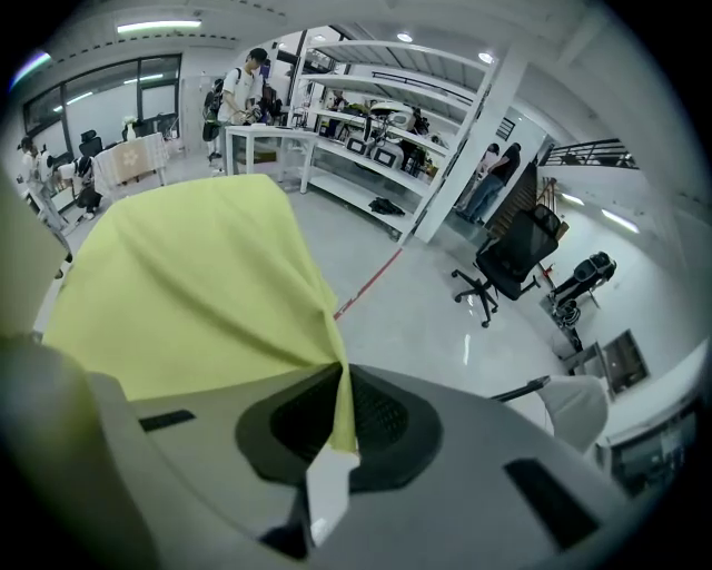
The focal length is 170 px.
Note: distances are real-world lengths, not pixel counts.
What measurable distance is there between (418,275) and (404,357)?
0.838m

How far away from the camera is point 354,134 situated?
1.471 metres

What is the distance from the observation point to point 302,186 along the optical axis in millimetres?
1912

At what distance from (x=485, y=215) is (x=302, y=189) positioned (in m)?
3.608

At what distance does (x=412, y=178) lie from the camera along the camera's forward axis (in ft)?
5.256

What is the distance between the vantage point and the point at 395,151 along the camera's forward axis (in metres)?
1.389

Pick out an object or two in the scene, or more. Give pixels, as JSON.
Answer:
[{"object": "tablecloth", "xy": [190, 291]}]

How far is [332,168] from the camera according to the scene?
2261 millimetres

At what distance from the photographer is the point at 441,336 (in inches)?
44.38

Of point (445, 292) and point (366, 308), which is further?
point (445, 292)

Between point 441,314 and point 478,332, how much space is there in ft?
1.506

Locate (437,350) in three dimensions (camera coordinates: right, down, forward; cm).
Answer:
(63.9, 45.1, 104.5)

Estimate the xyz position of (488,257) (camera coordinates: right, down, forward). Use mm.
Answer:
(1364, -267, 1311)

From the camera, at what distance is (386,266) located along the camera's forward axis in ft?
4.790

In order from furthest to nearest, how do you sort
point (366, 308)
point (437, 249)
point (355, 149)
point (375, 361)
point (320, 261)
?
point (437, 249) > point (355, 149) > point (320, 261) > point (366, 308) > point (375, 361)

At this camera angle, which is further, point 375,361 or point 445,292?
point 445,292

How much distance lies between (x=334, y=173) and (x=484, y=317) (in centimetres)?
275.2

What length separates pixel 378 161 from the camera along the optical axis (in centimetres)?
152.6
